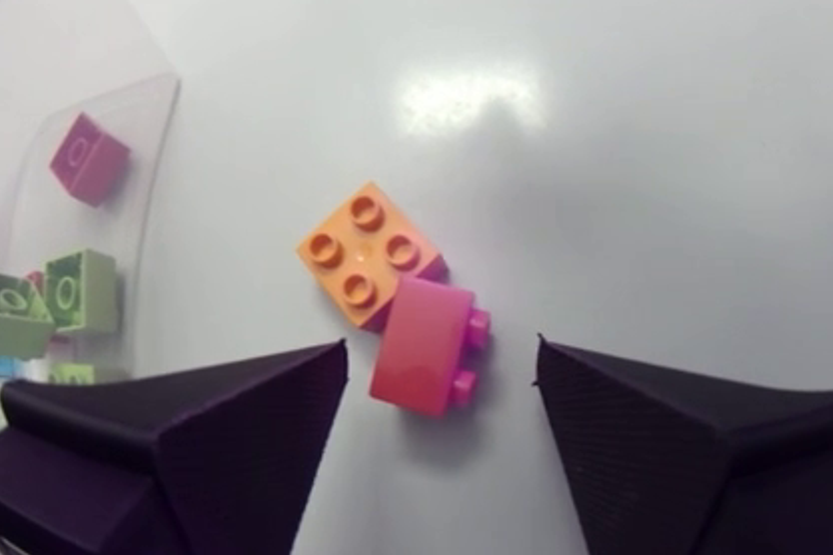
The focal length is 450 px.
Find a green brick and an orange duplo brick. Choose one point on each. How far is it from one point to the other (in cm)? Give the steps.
Green brick: at (80, 276), depth ≈ 12.8 cm
Orange duplo brick: at (364, 248), depth ≈ 12.7 cm
Difference across the image ≈ 11.1 cm
Depth difference = 12.8 - 12.7 = 0.1 cm
Straight-line distance = √(difference across the image² + depth difference²) = √(11.1² + 0.1²) = 11.1 cm
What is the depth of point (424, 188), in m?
0.151
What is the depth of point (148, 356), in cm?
14.8
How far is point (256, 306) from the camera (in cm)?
14.8
